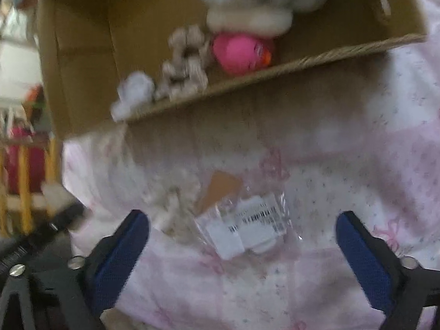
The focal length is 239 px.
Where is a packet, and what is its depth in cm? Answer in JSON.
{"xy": [248, 222], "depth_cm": 15.6}
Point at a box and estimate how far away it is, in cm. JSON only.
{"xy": [284, 68], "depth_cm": 8.8}
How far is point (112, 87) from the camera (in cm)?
24.3
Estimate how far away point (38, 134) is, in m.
1.283
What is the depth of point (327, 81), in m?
0.144
